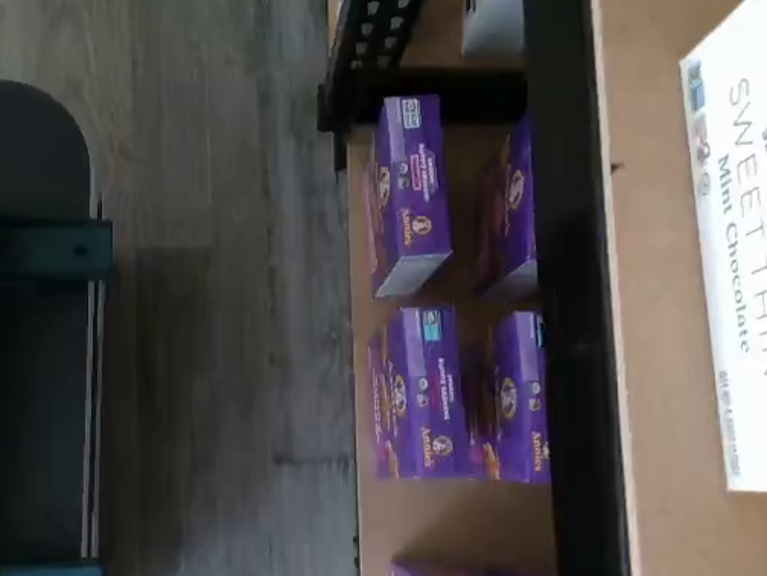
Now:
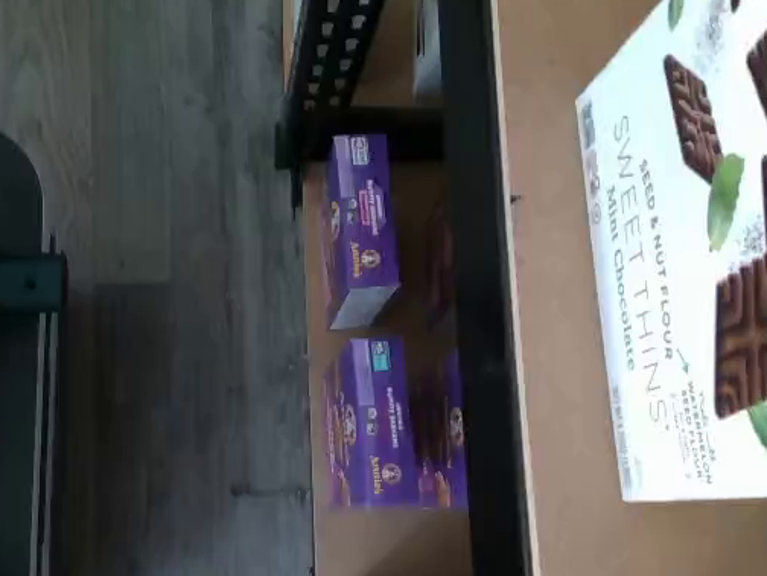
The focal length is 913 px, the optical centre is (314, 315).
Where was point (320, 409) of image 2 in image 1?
[365, 378]
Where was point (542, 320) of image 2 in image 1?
[643, 298]
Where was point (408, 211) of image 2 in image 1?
[456, 174]
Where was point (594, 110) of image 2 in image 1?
[704, 71]
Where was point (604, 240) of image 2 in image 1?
[714, 212]
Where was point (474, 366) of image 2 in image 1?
[560, 345]
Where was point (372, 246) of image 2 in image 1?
[423, 212]
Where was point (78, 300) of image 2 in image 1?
[121, 266]
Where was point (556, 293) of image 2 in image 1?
[658, 269]
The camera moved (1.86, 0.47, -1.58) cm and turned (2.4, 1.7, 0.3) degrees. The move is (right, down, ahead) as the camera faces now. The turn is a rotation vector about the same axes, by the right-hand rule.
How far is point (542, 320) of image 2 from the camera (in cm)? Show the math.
Match in image 1: (643, 298)
Lens distortion: small
Corrected for the turn = (643, 298) rotated by (-2.4, -1.7, -0.3) degrees = (613, 335)
Disparity in x = 613 − 542 = 71 px
Pixels from centre = 613 − 314 = 299 px
Depth = (focal length × move right − pixels from centre × move ahead) / disparity = (913 × 1.86 − 299 × (-1.58)) / 71 = (1698.18 − (-472.42)) / 71 = 2170.6 / 71 = 30.6 cm
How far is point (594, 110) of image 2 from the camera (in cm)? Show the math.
Match in image 1: (704, 71)
Lens distortion: small
Corrected for the turn = (704, 71) rotated by (-2.4, -1.7, -0.3) degrees = (667, 112)
Disparity in x = 667 − 594 = 73 px
Pixels from centre = 667 − 314 = 353 px
Depth = (focal length × move right − pixels from centre × move ahead) / disparity = (913 × 1.86 − 353 × (-1.58)) / 73 = (1698.18 − (-557.74)) / 73 = 2255.92 / 73 = 30.9 cm
